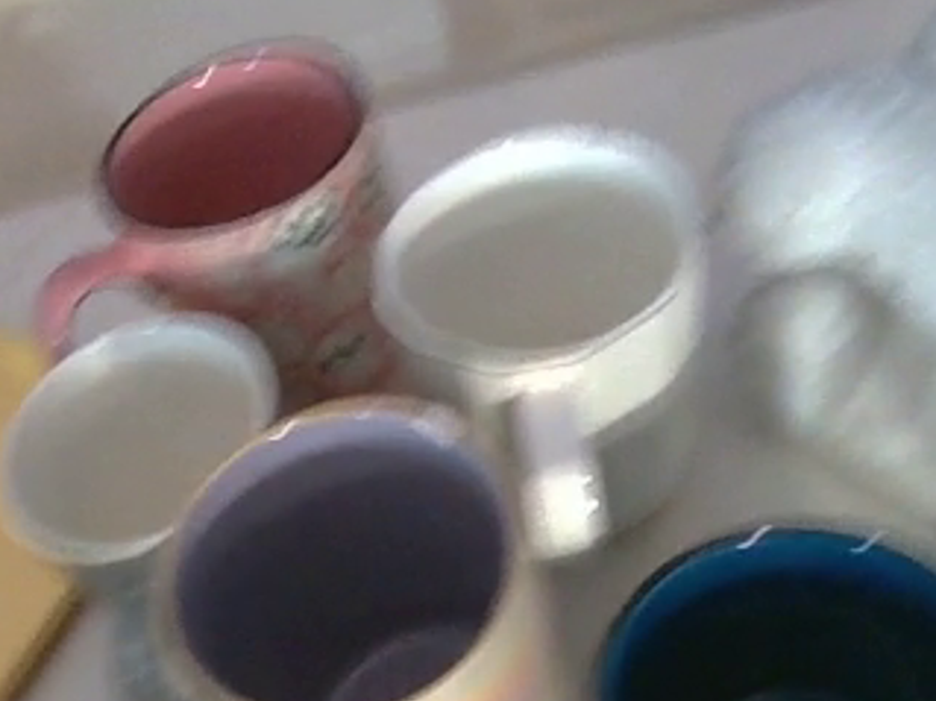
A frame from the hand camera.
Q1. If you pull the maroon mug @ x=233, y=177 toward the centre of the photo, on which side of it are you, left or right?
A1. right

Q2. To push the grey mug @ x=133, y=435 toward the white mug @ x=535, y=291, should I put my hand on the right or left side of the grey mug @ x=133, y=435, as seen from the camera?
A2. left

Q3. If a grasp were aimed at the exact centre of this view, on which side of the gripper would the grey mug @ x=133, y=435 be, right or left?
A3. left

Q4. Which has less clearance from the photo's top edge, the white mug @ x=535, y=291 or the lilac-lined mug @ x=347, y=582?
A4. the white mug

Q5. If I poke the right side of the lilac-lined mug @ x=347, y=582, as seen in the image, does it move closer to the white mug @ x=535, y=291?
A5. no

